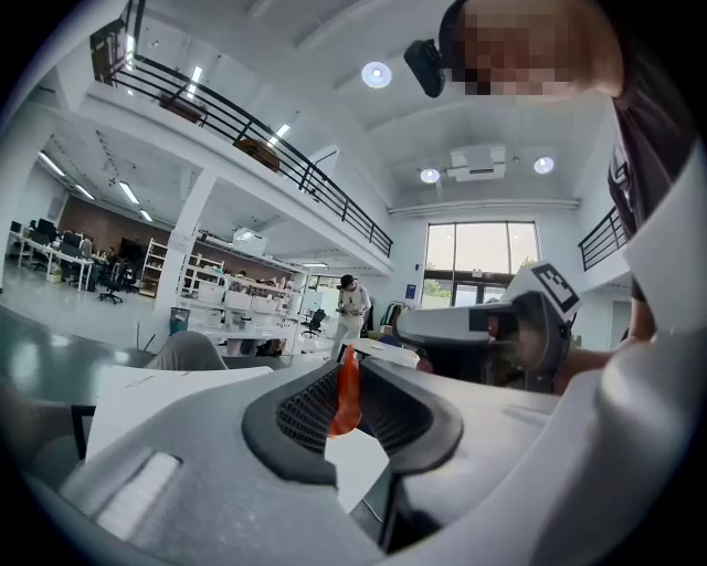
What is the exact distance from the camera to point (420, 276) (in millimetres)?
4950

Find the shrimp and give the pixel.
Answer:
[346, 392]

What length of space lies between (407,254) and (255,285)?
181.63 inches

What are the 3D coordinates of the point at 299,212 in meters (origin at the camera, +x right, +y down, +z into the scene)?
(-0.829, -1.140, 2.641)

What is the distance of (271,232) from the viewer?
362.3 cm

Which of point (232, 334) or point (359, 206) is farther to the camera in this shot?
point (359, 206)

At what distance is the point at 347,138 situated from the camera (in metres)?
3.539

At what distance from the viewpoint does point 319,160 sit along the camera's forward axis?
3.987 m

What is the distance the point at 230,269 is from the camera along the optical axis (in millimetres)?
5691

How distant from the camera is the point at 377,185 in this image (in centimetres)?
469.1

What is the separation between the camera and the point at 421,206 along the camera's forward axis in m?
4.936

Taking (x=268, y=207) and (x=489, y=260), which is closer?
(x=268, y=207)

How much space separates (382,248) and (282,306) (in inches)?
149.87

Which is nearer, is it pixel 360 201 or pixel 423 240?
pixel 360 201

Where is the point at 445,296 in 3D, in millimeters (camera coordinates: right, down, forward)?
(2909, 502, 4581)

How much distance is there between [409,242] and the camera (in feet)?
17.677

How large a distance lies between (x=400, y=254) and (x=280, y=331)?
14.310 ft

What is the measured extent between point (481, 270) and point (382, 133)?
15.728 ft
